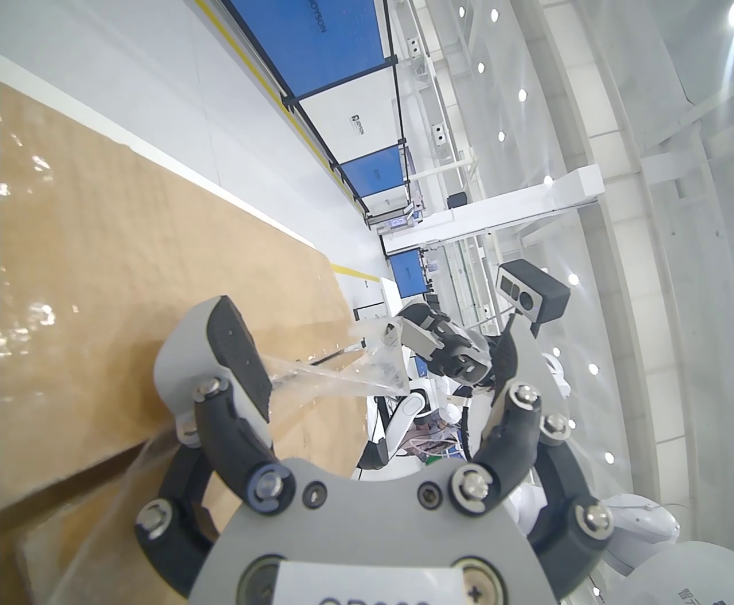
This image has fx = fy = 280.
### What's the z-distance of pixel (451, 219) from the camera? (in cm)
574.2

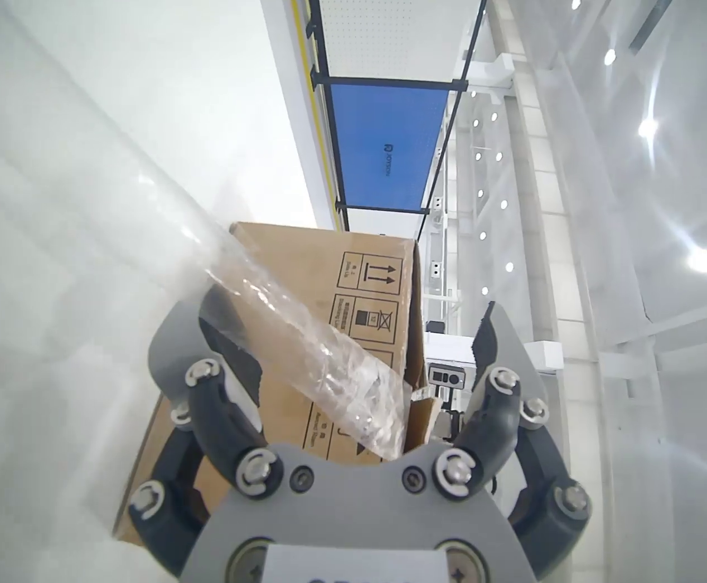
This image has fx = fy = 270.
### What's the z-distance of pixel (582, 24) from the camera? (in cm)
481.9

